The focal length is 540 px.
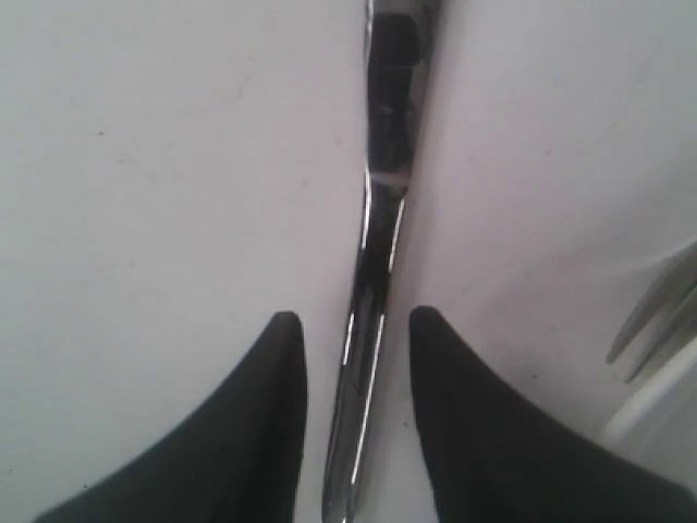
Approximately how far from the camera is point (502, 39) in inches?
4.83

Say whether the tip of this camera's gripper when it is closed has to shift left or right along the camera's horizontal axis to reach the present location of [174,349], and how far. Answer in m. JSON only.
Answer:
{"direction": "left", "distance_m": 0.048}

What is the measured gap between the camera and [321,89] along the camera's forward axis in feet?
0.42

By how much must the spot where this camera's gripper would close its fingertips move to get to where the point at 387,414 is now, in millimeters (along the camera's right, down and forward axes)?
(9, 14, 27)

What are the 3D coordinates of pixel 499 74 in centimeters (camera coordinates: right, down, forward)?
(3.5, -3.8, 12.4)

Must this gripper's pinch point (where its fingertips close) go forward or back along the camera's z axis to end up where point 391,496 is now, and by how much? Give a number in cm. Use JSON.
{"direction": "forward", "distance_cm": 3.3}

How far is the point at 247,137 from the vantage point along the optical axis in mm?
131

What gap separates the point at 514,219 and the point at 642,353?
49 millimetres

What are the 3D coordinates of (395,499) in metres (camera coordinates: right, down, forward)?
(0.014, 0.074, 0.154)

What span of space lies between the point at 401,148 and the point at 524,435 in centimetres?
7.4

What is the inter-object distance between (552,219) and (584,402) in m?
0.05

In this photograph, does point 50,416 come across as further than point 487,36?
Yes

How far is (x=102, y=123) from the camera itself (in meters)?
0.13

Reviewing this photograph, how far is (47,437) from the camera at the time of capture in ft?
0.51

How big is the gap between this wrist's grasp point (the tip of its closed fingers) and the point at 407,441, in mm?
40

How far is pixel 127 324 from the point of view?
0.474 ft

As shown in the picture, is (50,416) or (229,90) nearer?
(229,90)

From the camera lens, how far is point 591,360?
14.0 centimetres

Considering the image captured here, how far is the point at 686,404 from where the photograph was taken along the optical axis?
0.14 meters

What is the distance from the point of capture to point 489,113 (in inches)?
4.99

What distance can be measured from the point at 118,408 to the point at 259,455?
0.303 feet

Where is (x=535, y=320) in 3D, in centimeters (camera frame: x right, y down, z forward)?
(4.8, 2.1, 13.9)

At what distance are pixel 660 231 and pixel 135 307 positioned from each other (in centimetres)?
13.4

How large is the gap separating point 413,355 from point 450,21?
7.5 centimetres
